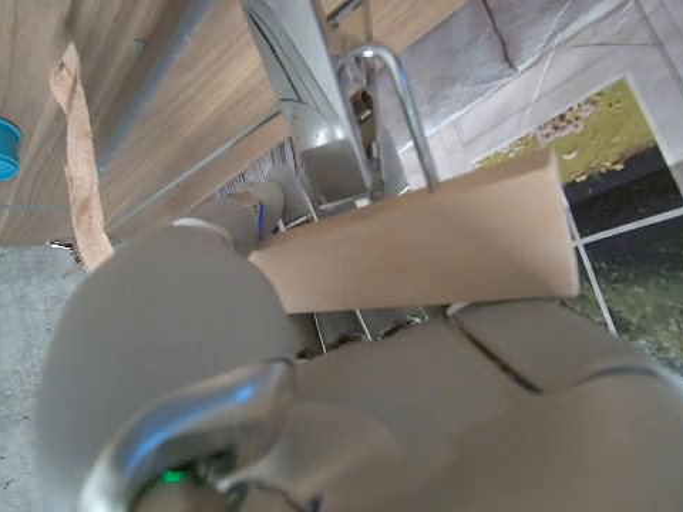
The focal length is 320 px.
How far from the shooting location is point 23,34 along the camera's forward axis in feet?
0.817

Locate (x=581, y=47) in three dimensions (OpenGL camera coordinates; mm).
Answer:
(239, 193, -353)

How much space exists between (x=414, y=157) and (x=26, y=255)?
2.746ft

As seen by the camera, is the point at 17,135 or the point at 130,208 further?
the point at 130,208

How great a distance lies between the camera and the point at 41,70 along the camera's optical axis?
28.4 cm

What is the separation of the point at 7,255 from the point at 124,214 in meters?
0.263

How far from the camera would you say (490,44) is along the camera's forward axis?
1.331 ft

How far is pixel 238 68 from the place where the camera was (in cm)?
37.9

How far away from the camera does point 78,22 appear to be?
0.258 m

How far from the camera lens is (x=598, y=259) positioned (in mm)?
339

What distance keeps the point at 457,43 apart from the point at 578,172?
20.9 cm

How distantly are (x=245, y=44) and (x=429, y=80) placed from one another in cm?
24.7

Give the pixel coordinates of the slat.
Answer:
(416, 256)

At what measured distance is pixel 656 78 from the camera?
1.046 feet

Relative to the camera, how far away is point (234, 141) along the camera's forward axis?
0.515 m

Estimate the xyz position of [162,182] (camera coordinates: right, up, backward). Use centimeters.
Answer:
(-34.8, 13.1, -58.3)

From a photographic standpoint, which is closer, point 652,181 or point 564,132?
point 652,181
